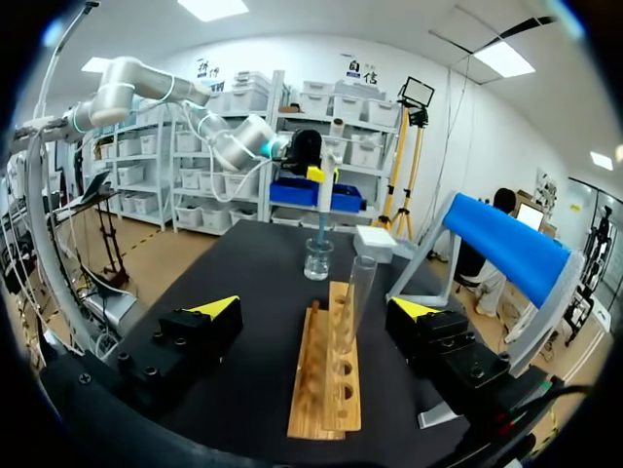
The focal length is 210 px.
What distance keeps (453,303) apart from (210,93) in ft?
3.48

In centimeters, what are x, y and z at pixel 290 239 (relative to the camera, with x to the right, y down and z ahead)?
(-8.3, 3.7, 67.3)

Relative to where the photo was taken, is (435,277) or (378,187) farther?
(378,187)

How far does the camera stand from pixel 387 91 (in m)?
1.92

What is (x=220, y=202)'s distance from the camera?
228.7 centimetres

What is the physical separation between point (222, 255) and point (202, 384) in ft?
1.20

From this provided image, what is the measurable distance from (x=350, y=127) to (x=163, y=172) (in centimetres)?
248.8

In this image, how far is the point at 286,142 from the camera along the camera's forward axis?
52.0 cm

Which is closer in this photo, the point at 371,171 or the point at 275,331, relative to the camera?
the point at 275,331

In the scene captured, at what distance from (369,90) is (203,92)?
2023mm

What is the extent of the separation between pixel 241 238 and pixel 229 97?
5.796 feet

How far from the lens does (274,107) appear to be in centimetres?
161.2

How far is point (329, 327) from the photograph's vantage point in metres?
0.24

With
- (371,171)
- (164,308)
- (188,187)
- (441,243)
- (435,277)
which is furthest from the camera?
(441,243)

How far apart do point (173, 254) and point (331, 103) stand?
2.18 m

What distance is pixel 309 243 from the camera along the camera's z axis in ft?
1.58

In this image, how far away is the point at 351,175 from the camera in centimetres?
232.4

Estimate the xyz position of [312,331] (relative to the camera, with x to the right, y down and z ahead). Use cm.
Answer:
(-0.5, 16.6, 30.0)

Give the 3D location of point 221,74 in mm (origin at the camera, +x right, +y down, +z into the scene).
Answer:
(-1220, -1981, 1896)

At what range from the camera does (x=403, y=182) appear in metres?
2.26

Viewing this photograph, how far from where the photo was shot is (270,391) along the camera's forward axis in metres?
0.21

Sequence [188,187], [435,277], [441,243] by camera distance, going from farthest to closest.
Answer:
[441,243] > [188,187] > [435,277]

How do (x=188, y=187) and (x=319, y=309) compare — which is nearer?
(x=319, y=309)
